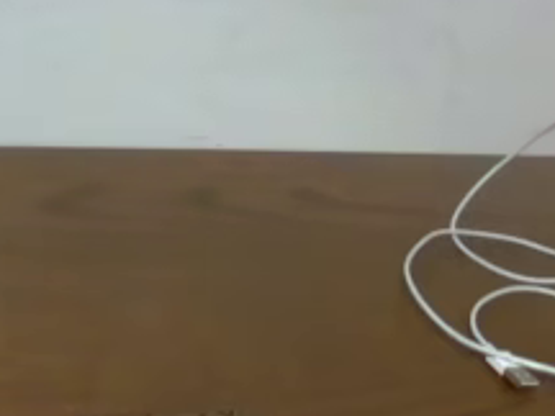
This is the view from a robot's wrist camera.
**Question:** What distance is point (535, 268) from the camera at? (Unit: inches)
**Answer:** 20.8 in.

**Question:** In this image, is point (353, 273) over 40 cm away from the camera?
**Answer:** Yes.

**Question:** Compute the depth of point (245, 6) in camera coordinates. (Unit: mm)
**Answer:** 591 mm.

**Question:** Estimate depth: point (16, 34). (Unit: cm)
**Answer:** 56.5 cm.

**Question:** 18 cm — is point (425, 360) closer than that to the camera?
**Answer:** No.

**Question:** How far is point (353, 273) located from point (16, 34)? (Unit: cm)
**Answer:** 28.0 cm.

